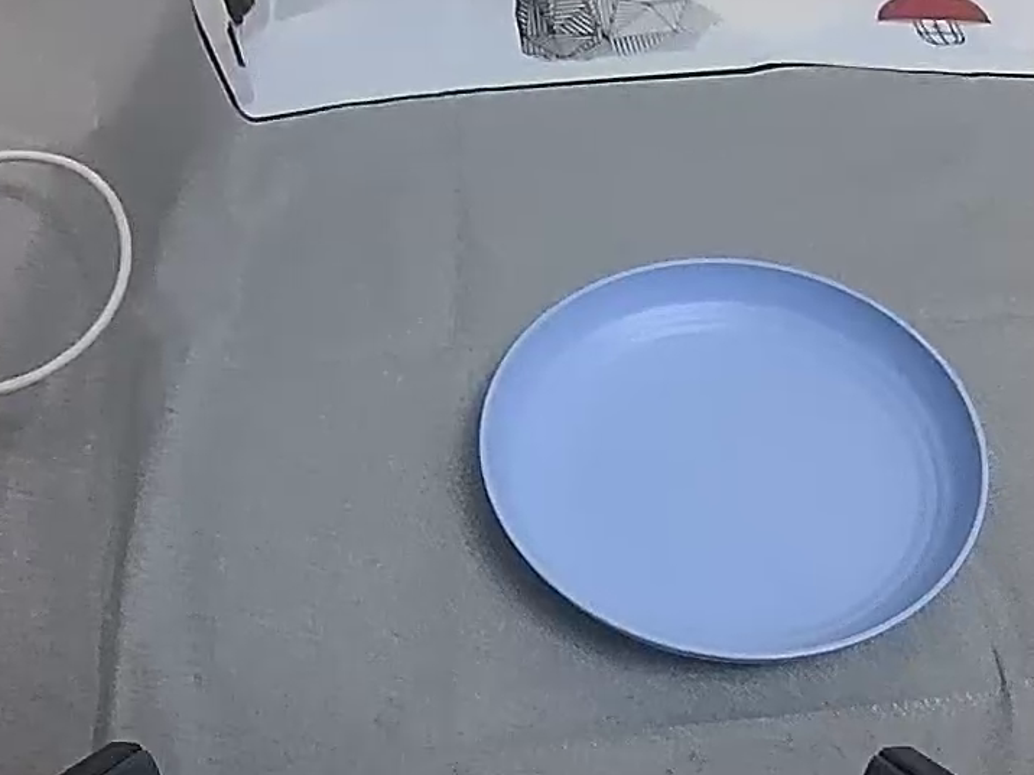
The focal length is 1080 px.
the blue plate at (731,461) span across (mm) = 200
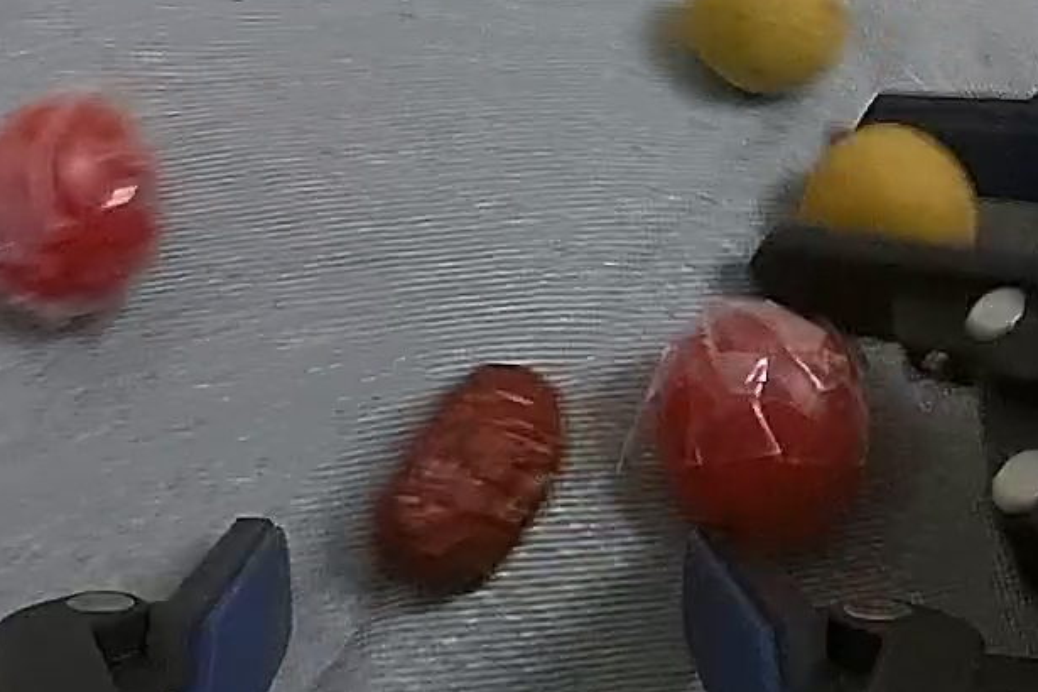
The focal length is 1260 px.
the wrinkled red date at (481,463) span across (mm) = 19
